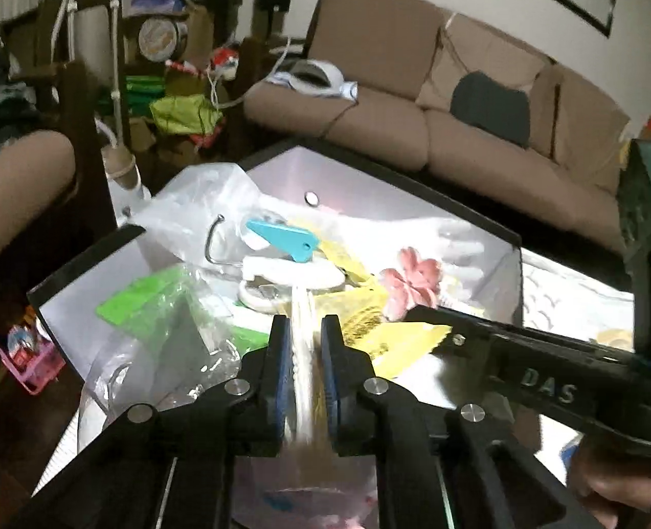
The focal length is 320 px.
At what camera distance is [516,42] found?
101.6 centimetres

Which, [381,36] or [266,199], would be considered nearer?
[266,199]

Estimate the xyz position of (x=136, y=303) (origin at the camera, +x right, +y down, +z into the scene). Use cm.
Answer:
(-10.7, 2.3, 15.6)

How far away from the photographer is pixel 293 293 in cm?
15.2

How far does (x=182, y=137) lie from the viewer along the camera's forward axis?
1.096 m

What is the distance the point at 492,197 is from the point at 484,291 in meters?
0.737

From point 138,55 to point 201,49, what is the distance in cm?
33.3

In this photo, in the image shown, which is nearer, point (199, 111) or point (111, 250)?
point (111, 250)

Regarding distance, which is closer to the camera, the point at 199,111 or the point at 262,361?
the point at 262,361

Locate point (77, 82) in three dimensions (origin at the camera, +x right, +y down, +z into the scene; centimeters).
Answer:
(-53.6, -39.5, 44.1)

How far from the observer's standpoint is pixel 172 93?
102.2cm

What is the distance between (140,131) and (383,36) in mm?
1192

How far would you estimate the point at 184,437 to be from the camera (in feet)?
0.184

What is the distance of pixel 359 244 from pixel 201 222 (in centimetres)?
13.6

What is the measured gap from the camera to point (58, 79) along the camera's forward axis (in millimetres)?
397

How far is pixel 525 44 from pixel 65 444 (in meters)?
1.934

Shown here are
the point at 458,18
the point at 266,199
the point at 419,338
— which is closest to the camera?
the point at 419,338

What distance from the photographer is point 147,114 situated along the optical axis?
1.137 metres

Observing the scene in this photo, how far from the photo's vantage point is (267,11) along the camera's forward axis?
118.6 centimetres

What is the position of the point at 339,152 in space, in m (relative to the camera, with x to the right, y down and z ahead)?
(0.018, -0.133, 0.360)

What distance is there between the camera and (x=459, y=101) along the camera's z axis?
43.02 inches

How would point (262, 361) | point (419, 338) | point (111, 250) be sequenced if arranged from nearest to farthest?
1. point (262, 361)
2. point (419, 338)
3. point (111, 250)

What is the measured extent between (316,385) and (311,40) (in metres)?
1.573
